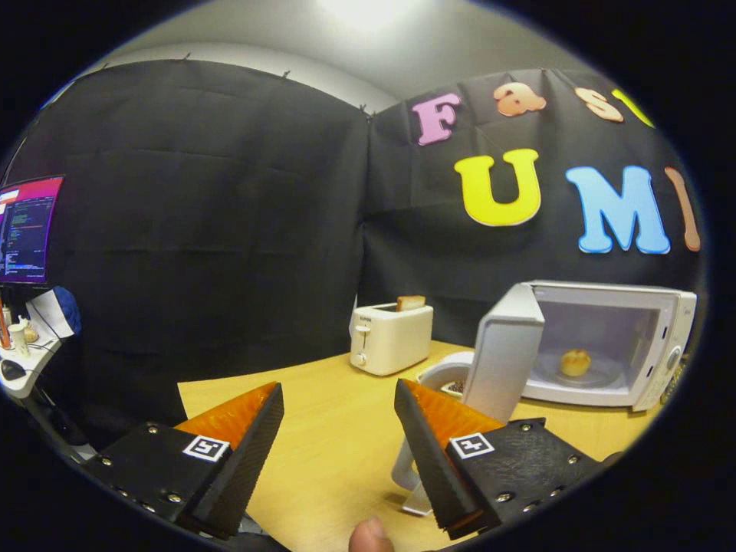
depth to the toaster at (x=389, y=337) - 20.7 inches
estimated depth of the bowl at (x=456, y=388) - 16.7 inches
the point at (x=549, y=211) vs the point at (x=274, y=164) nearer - the point at (x=549, y=211)
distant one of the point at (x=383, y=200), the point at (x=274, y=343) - the point at (x=383, y=200)
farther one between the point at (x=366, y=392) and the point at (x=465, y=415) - the point at (x=366, y=392)
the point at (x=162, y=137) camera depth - 19.4 inches
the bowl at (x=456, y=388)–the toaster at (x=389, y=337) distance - 7.5 inches
